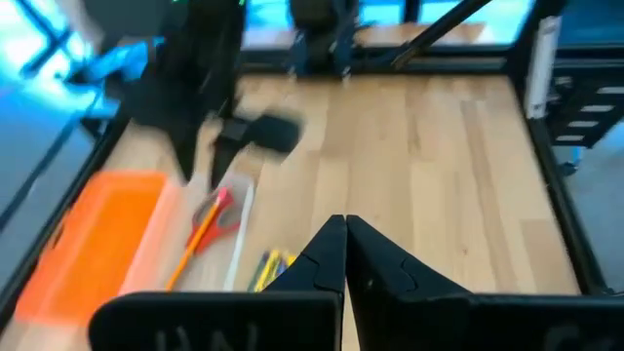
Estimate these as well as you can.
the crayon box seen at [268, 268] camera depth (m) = 0.39
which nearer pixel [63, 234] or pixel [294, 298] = pixel [294, 298]
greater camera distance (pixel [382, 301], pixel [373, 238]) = pixel [373, 238]
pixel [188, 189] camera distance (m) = 0.50
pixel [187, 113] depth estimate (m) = 0.23
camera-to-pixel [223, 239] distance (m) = 0.45
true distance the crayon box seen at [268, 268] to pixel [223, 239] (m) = 0.10
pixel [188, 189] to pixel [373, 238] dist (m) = 0.47
